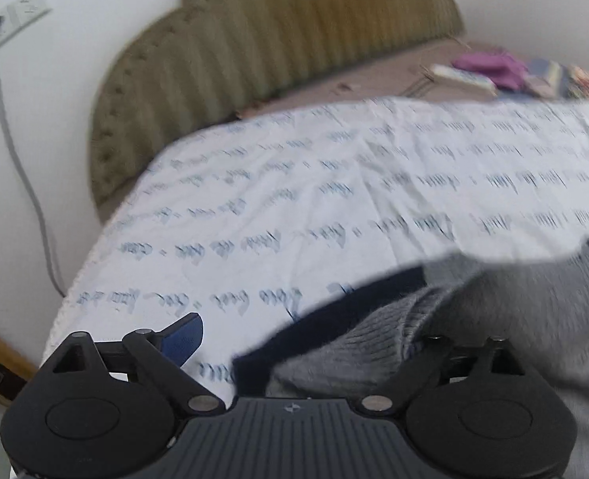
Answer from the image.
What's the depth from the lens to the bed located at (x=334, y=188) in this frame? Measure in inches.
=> Approximately 12.4 inches
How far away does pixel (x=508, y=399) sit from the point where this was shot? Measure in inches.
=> Approximately 2.0 inches
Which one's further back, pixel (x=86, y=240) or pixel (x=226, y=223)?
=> Pixel (x=86, y=240)
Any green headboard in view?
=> Yes
